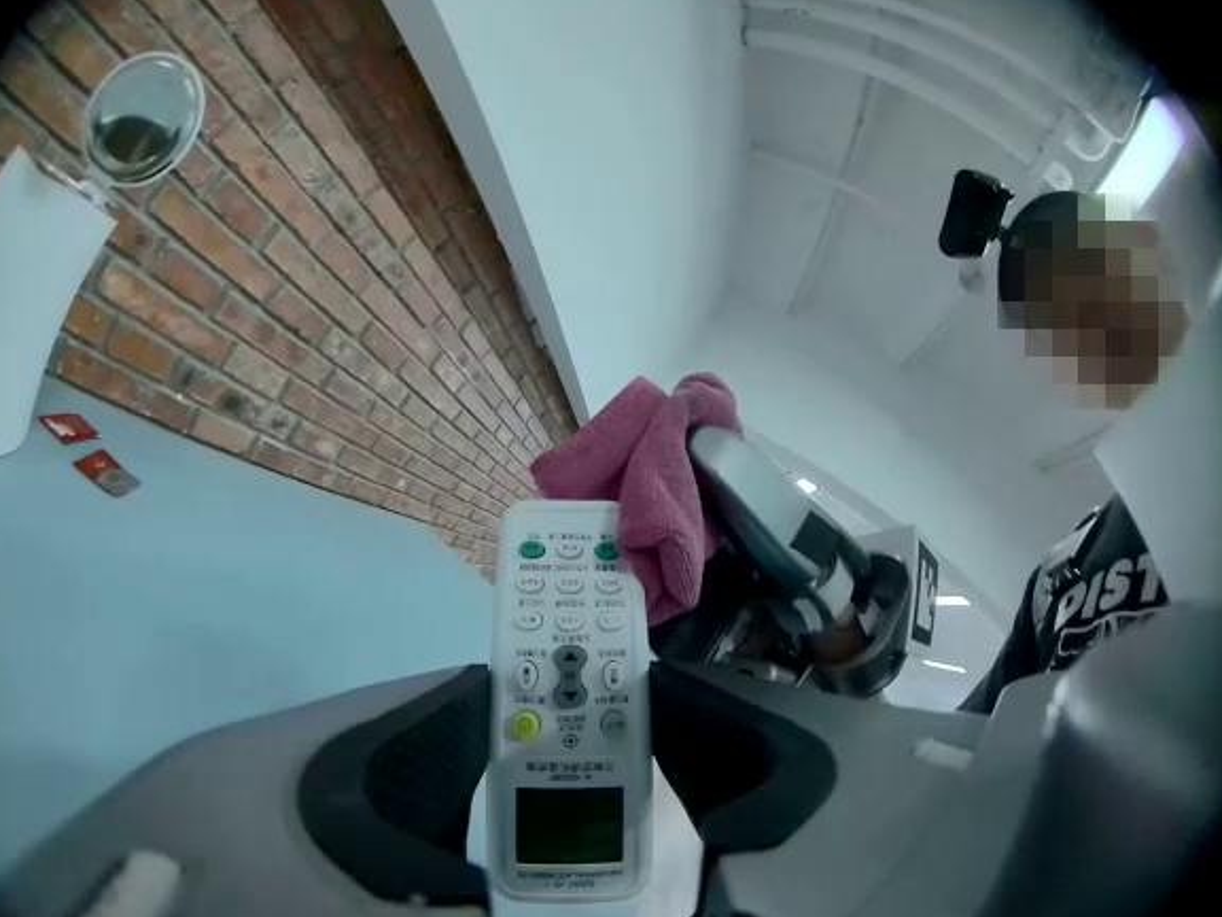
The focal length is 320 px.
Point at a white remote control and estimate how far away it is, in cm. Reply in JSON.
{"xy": [567, 788], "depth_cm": 7.1}
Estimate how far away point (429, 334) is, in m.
0.620
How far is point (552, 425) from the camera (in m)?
1.296
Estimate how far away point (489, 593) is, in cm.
76.3
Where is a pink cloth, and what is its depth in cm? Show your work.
Pixel: (629, 455)
Edges: (605, 405), (718, 540)
Span in the image = √((718 − 605)² + (540 − 405)²) = 176 px
Real span ≈ 7.3 cm
Distance = focal length × real span ÷ span in the image = 320 × 7.3 ÷ 176 = 13.3 cm
